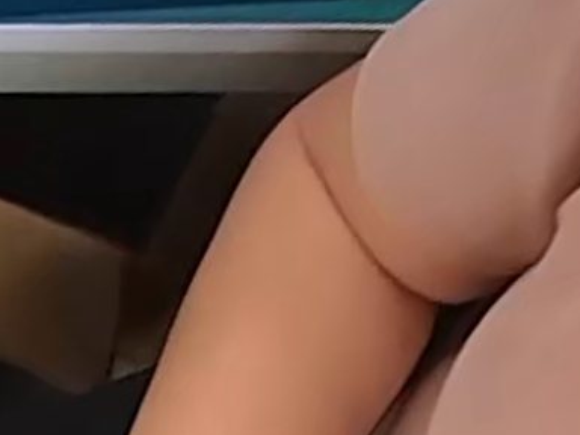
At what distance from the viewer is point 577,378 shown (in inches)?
11.68

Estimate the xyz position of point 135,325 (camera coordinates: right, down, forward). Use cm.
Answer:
(-11.0, 7.7, 85.3)

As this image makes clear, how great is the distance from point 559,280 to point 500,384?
0.031 meters

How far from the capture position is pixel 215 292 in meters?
0.439

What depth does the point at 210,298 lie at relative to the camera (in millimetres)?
439

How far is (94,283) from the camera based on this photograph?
0.836 metres

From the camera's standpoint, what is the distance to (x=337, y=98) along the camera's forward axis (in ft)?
1.520

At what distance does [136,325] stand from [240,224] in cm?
41.8

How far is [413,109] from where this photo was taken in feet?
1.267

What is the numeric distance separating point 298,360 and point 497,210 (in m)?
0.111

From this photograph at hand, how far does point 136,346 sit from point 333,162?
45.3 cm

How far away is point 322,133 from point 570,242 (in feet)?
0.521

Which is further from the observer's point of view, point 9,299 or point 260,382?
point 9,299

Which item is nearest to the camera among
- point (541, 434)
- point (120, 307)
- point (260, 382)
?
point (541, 434)

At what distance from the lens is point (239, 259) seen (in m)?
0.444

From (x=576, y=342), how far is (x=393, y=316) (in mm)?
146

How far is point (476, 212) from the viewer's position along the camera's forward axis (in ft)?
1.187

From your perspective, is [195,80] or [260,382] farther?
[195,80]

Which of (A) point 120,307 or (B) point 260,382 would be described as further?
(A) point 120,307

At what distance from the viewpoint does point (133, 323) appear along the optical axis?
0.854 metres

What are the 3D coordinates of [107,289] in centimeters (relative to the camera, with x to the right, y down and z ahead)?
(-12.7, 5.0, 83.4)

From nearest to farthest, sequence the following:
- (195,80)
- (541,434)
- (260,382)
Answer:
(541,434), (260,382), (195,80)

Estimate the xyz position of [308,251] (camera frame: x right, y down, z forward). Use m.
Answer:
(0.007, 0.012, 0.441)
